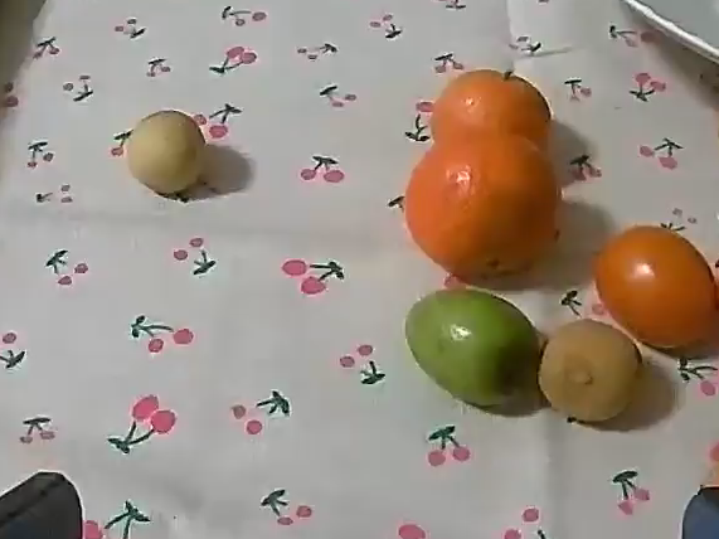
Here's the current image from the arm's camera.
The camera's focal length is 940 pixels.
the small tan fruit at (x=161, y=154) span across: 25 millimeters
